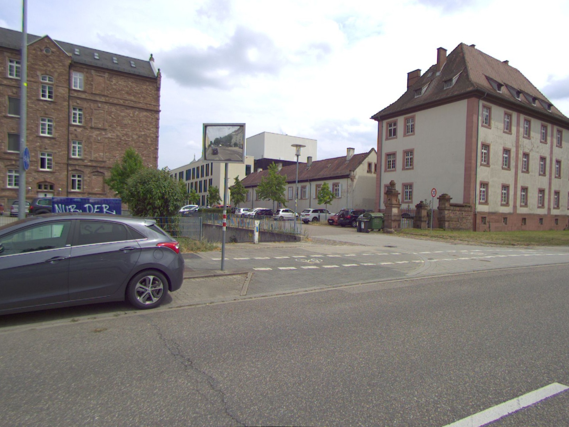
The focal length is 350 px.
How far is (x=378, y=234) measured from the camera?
21652mm

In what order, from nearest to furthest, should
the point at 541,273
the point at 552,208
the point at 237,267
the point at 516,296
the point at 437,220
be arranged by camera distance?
the point at 516,296 < the point at 237,267 < the point at 541,273 < the point at 437,220 < the point at 552,208

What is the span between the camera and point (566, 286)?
7.72m

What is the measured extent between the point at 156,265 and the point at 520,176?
40131 millimetres

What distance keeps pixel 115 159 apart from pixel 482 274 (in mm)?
36718

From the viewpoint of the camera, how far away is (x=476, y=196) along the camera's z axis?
31723mm

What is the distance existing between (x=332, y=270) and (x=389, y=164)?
103 feet

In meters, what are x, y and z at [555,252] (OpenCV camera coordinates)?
(11.10, 1.52, 14.62)

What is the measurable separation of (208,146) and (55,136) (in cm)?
3970

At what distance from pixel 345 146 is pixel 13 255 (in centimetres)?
4534

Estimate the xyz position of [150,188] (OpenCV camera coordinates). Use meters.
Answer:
(-4.82, -0.88, 12.52)

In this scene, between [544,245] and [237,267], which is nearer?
[237,267]

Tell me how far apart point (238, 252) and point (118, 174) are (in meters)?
30.4

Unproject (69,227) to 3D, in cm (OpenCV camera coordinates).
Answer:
(-316, 20, 506)

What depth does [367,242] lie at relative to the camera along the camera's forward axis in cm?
1692

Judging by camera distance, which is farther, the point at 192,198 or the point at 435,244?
the point at 192,198

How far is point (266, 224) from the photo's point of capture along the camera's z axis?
68.4 feet

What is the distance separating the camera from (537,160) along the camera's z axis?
38397mm

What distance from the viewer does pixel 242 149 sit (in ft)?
27.3

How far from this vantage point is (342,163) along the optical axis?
4675cm

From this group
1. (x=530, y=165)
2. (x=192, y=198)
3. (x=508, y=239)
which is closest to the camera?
(x=508, y=239)

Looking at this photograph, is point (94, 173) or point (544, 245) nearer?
point (544, 245)

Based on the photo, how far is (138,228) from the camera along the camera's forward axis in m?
5.58
